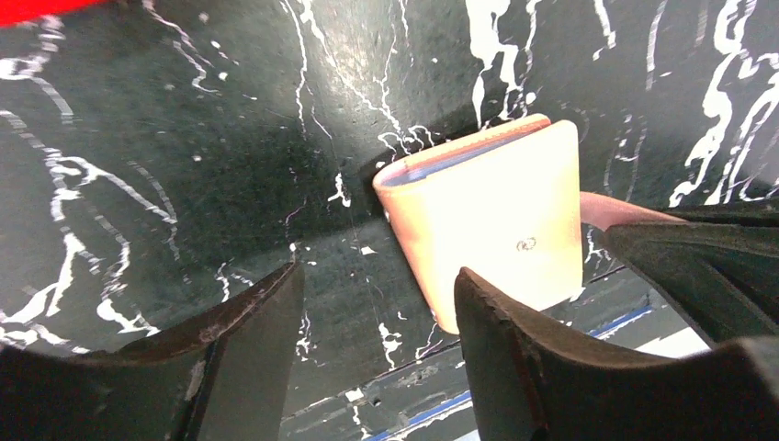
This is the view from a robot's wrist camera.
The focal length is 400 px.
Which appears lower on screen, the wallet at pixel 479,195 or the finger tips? the finger tips
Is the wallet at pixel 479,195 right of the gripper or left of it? right
